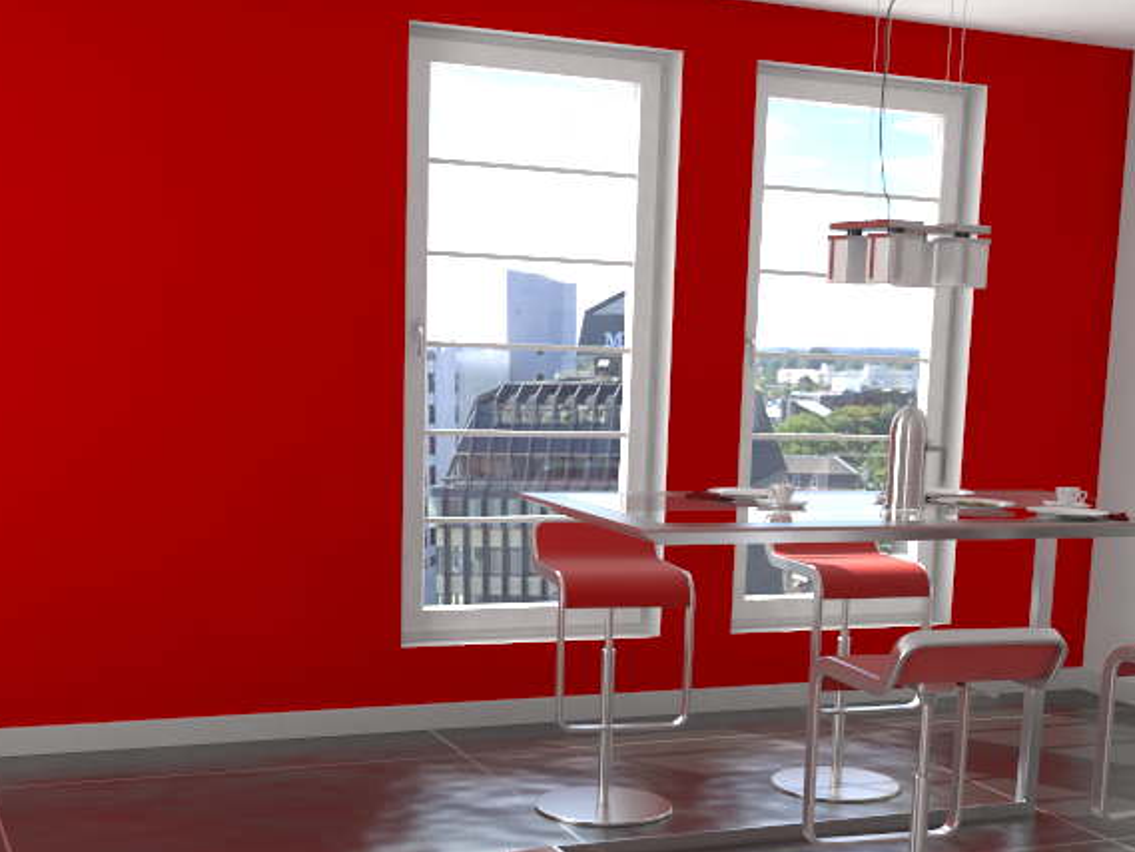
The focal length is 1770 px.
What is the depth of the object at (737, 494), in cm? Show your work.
Edges: (702, 492), (771, 496)
Actual size: about 18.6 cm
Size in the image = sqrt((771 - 702)^2 + (496 - 492)^2) = 69 px
Distance from the camera = focal length * actual size / size in the image = 1770 * 18.6 / 69 = 477.1 cm
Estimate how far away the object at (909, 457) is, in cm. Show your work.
Edges: (913, 399), (904, 514)
Actual size: about 30.3 cm
Size in the image = sqrt((913 - 904)^2 + (514 - 399)^2) = 115 px
Distance from the camera = focal length * actual size / size in the image = 1770 * 30.3 / 115 = 466.4 cm
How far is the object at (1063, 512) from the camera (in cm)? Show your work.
Edges: (1025, 510), (1110, 513)
Actual size: about 22.1 cm
Size in the image = sqrt((1110 - 1025)^2 + (513 - 510)^2) = 85 px
Distance from the camera = focal length * actual size / size in the image = 1770 * 22.1 / 85 = 460.2 cm
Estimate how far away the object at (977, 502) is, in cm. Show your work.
Edges: (927, 498), (1015, 503)
Actual size: about 23.6 cm
Size in the image = sqrt((1015 - 927)^2 + (503 - 498)^2) = 88 px
Distance from the camera = focal length * actual size / size in the image = 1770 * 23.6 / 88 = 474.7 cm
